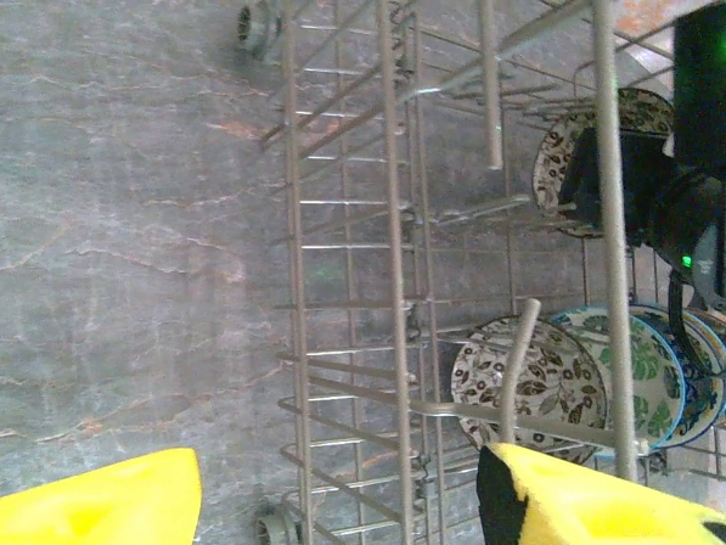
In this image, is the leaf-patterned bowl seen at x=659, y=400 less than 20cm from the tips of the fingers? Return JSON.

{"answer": false}

